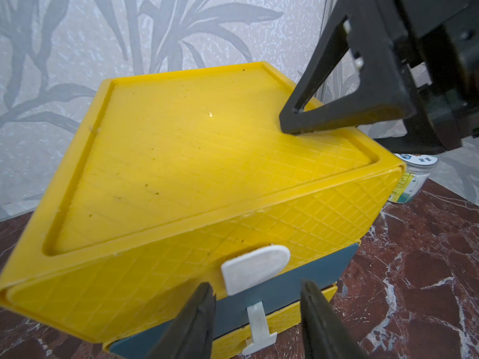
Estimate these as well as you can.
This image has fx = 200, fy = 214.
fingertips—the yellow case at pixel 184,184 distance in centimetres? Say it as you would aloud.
Six centimetres.

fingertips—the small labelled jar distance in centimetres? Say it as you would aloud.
Thirty-seven centimetres.

